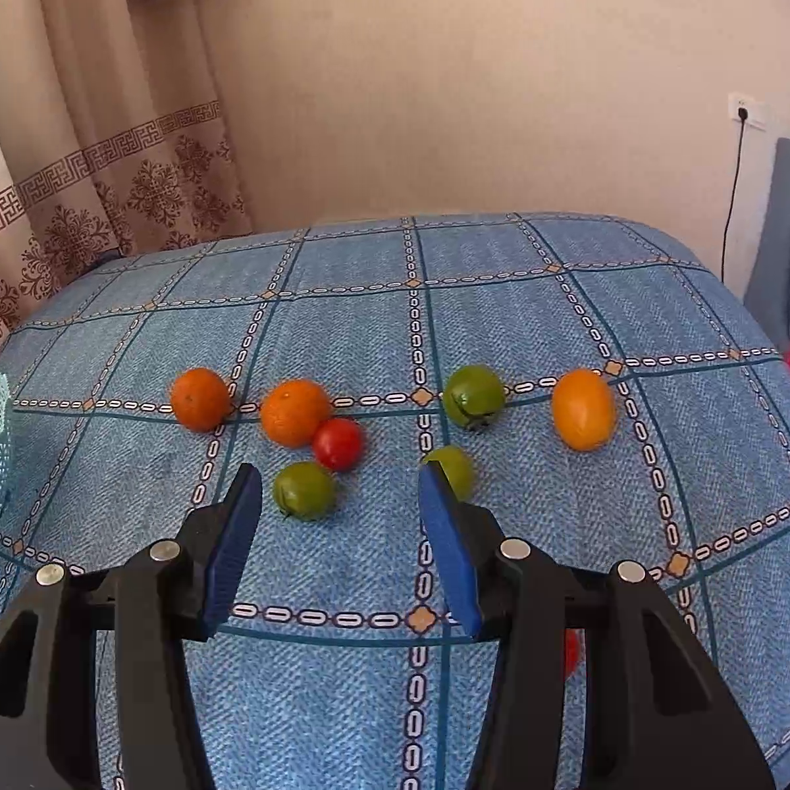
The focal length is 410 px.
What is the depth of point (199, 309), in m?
0.35
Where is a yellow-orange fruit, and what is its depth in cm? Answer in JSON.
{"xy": [582, 409], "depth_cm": 17.5}
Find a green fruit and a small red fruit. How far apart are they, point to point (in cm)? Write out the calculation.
Green fruit: at (305, 491), depth ~ 18.0 cm
Small red fruit: at (339, 443), depth ~ 20.1 cm
Offset across the image ~ 2.5 cm
Depth offset = 20.1 - 18.0 = 2.1 cm
Straight-line distance = sqrt(offset across the image**2 + depth offset**2) = sqrt(2.5**2 + 2.1**2) = 3.3 cm
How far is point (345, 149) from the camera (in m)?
0.93
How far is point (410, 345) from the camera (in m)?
0.27
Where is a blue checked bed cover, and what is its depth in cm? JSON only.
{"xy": [542, 527], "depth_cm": 16.3}
